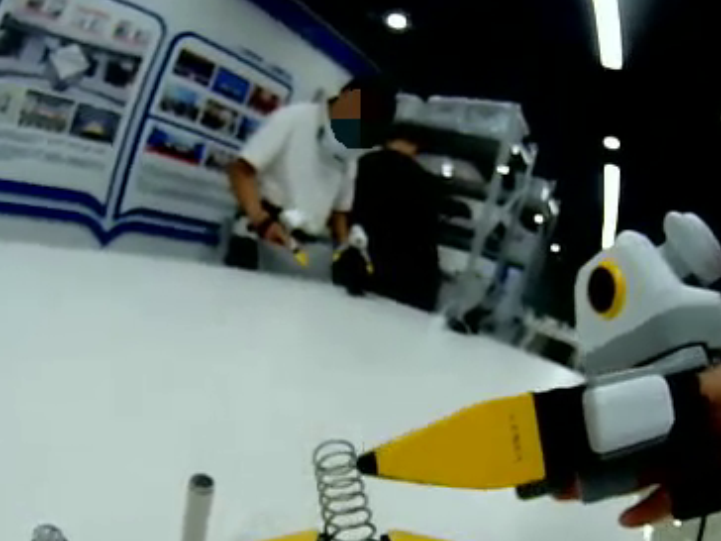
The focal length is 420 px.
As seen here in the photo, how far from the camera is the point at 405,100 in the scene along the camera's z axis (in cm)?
266.2

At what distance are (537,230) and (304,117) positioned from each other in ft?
8.87

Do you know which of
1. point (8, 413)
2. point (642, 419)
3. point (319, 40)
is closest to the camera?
point (642, 419)

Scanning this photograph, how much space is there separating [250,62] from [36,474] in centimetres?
268.4

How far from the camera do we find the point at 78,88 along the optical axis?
1584 millimetres

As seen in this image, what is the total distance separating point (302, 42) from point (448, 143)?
1239 mm

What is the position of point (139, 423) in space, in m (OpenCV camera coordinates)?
(-0.171, 0.113, 0.276)

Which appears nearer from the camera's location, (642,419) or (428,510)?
(642,419)

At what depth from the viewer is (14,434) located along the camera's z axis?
193 mm

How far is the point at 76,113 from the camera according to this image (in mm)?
1628

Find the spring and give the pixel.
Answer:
[339,508]

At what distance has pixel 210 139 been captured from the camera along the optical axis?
2.34 meters

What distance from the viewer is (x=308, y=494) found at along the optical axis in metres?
0.26

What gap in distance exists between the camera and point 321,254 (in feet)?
5.41

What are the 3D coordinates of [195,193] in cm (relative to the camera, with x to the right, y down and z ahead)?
(-98.4, -49.1, 237.4)

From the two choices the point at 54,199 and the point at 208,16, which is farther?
the point at 208,16

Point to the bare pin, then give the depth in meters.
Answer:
(195, 526), 0.153 meters

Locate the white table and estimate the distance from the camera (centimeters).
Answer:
(96, 405), 27.3 centimeters

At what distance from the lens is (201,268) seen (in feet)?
3.69

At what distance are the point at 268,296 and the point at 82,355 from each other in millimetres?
665
